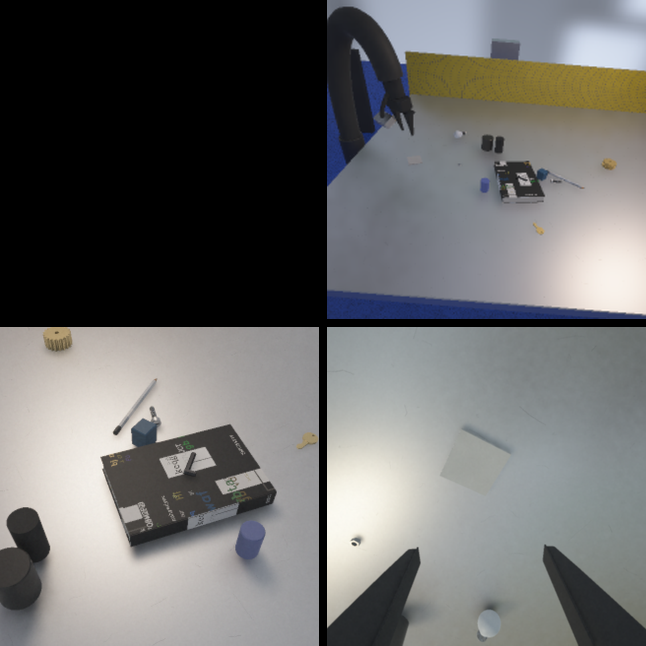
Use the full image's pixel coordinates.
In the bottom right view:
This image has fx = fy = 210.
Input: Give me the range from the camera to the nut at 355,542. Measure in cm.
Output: Approximately 23.8 cm.
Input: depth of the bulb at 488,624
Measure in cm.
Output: Approximately 28.1 cm.
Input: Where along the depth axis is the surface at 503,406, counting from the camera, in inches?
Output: About 6.6 in from the camera.
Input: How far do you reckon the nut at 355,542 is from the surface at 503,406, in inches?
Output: Straight line: 8.8 in.
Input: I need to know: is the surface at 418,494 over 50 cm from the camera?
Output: No
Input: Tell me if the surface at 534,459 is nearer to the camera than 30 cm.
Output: Yes
